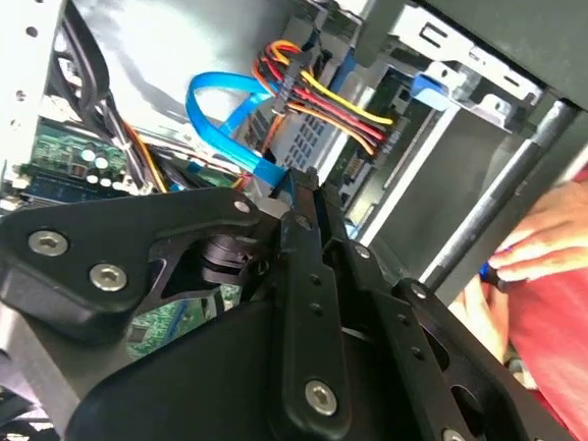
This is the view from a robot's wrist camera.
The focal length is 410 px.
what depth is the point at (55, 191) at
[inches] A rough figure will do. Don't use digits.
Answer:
Eleven inches.
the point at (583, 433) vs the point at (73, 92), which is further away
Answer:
The point at (583, 433).
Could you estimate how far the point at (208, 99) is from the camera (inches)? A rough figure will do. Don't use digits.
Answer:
Twelve inches.
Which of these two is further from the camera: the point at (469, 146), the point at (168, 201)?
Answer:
The point at (469, 146).
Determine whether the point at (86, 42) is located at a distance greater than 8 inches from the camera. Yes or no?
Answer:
No.
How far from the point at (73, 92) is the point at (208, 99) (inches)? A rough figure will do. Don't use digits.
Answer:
Five inches.
